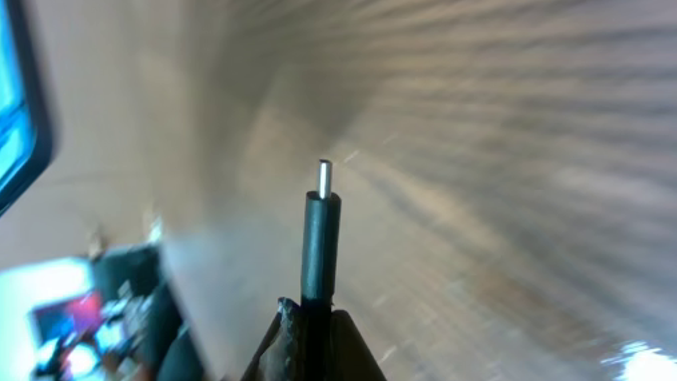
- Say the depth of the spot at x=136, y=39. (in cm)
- 64.9 cm
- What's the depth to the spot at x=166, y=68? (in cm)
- 50.2 cm
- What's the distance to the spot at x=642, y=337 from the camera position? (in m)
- 0.102 m
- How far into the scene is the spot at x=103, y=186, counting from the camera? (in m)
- 0.770 m
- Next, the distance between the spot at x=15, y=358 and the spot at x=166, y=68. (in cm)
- 341.9 cm
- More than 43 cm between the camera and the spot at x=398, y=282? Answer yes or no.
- no
